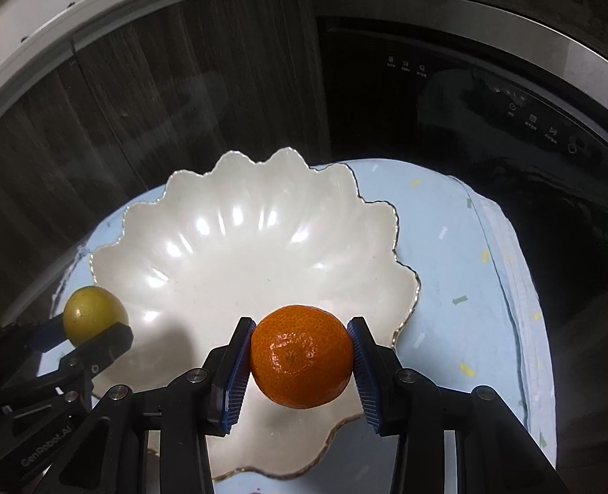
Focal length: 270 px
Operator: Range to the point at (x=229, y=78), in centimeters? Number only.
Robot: 41.0
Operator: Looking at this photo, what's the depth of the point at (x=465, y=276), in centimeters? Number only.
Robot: 21.6
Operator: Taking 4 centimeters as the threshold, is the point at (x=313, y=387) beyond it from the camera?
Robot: Yes
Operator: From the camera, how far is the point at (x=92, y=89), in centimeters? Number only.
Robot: 27.4
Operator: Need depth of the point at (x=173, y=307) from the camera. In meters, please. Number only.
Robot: 0.240
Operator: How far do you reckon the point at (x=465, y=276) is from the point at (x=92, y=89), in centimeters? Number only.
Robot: 55.1
